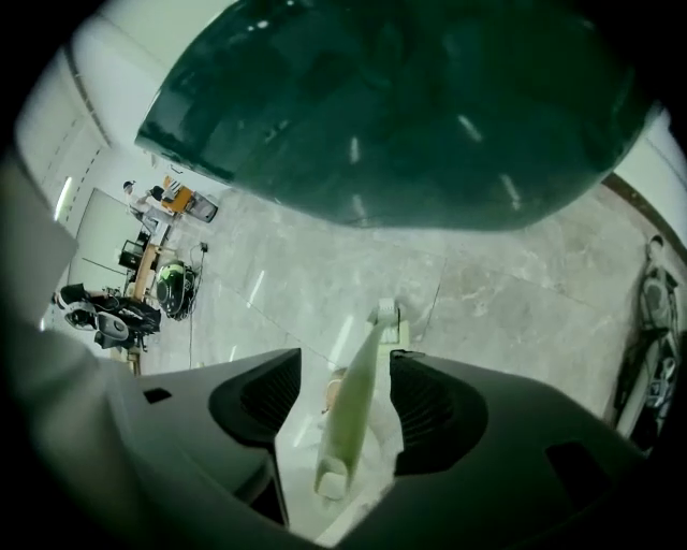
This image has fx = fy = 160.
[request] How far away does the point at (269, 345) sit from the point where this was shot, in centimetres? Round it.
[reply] Maybe 56 centimetres.
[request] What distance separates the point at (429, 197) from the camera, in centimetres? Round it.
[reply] Roughly 29 centimetres from the viewpoint.
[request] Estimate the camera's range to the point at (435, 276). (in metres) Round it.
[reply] 0.41 metres.
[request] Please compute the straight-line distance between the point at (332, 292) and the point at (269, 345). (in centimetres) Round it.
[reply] Approximately 33 centimetres.
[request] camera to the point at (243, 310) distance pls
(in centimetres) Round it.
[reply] Estimated at 68 centimetres.
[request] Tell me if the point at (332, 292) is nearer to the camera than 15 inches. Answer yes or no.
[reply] No.
